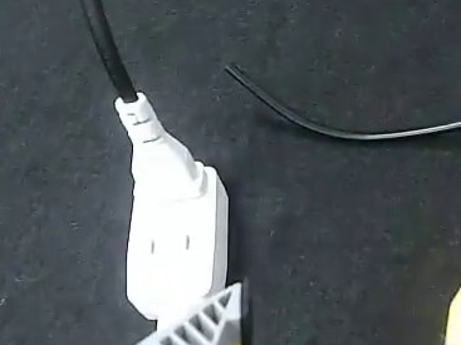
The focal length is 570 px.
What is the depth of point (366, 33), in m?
0.238
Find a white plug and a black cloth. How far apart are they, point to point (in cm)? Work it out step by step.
White plug: pixel (178, 223), depth ~ 18.2 cm
Black cloth: pixel (357, 237), depth ~ 19.3 cm
Offset across the image ~ 5.9 cm
Depth offset = 19.3 - 18.2 = 1.1 cm
Distance = sqrt(offset across the image**2 + depth offset**2) = sqrt(5.9**2 + 1.1**2) = 6.0 cm
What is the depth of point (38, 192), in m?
0.226
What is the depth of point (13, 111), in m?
0.251
